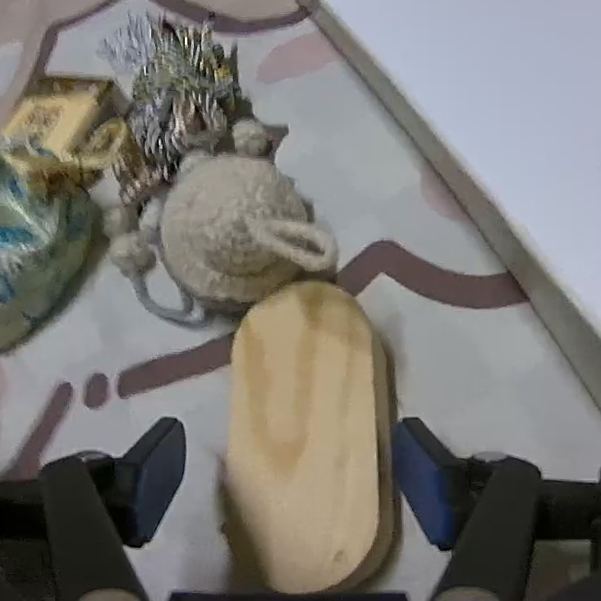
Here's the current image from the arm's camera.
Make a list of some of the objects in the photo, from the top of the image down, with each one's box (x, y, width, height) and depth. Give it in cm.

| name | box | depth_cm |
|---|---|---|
| silver tinsel pom-pom | [99, 15, 144, 167] | 23.8 |
| small yellow box | [2, 76, 117, 82] | 26.6 |
| beige crocheted toy | [108, 119, 229, 206] | 17.2 |
| wooden oval block | [225, 282, 167, 311] | 15.7 |

